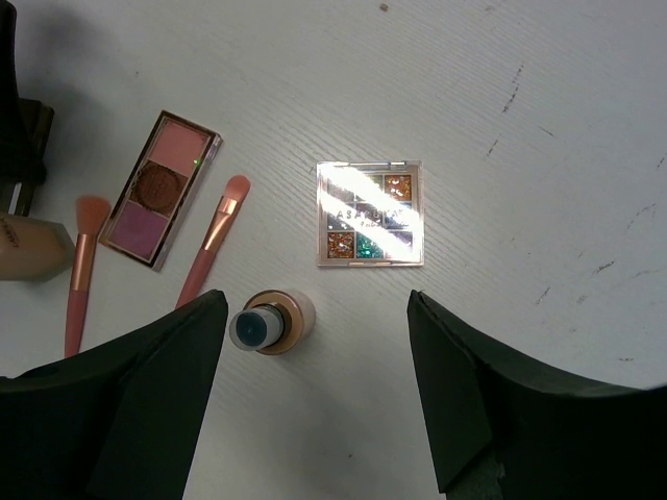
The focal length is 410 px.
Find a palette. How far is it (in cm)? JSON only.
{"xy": [369, 202], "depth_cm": 27.9}
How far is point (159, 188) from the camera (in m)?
0.287
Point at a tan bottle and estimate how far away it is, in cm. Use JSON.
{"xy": [35, 247], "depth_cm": 25.6}
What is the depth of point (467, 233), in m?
0.274
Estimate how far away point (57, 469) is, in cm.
6.2
